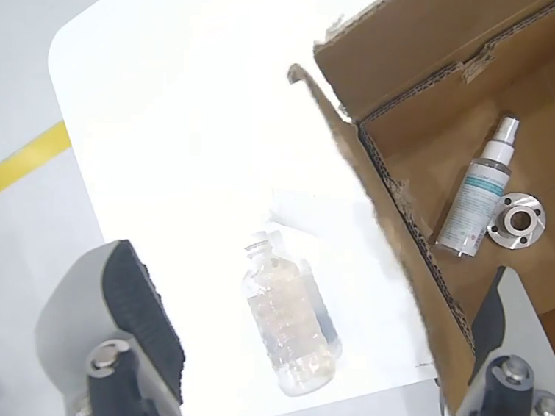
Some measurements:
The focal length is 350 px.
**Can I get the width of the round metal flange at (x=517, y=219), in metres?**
0.047 m

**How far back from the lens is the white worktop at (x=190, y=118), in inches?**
Somewhere near 16.0 in.

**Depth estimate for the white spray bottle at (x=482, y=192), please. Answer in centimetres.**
Approximately 33.3 cm.

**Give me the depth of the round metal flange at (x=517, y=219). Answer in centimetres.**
Its depth is about 34.6 cm.

